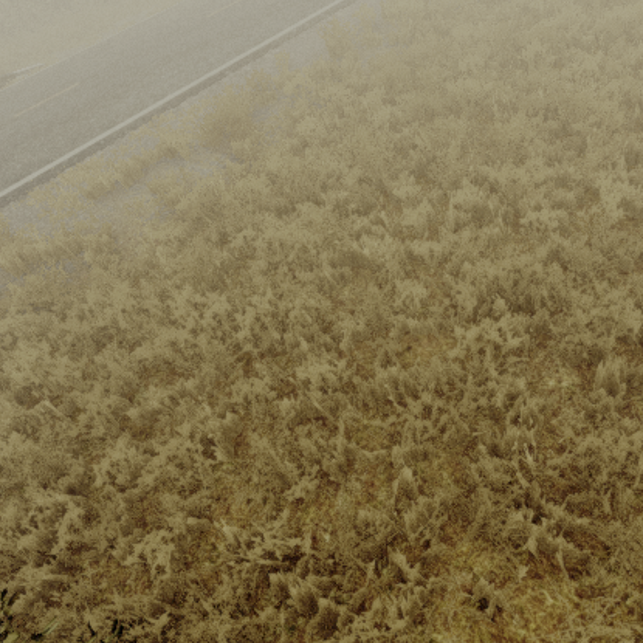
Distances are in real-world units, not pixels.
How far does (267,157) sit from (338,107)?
6.14 ft

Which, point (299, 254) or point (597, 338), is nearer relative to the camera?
point (597, 338)

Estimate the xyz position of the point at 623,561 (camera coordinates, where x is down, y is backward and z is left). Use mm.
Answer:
(1533, -3256, -1947)

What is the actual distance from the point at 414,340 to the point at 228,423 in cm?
200

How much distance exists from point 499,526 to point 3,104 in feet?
49.8

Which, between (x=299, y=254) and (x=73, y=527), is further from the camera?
(x=299, y=254)

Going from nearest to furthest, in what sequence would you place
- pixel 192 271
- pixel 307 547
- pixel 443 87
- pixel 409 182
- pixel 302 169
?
pixel 307 547 → pixel 192 271 → pixel 409 182 → pixel 302 169 → pixel 443 87

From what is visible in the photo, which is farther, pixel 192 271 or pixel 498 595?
pixel 192 271

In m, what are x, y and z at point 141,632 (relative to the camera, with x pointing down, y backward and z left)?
(2.10, -3.53, 1.21)

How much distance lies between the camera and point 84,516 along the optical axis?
459 centimetres

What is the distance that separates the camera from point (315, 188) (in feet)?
22.5

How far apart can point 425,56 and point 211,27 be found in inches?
280

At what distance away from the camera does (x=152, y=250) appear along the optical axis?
23.5 feet

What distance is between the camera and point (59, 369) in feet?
17.5

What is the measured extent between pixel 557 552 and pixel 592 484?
669 mm

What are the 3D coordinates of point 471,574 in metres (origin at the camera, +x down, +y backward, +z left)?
(1.78, -3.62, -1.07)

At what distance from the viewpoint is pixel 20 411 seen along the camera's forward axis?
5.42 metres

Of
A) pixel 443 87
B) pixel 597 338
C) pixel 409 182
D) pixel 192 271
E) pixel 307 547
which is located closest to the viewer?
pixel 307 547

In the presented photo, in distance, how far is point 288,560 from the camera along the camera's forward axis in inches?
158

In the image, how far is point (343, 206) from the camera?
6.53m

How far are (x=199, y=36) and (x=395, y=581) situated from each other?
529 inches

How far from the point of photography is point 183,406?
5.11m

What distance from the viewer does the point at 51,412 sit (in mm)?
5203
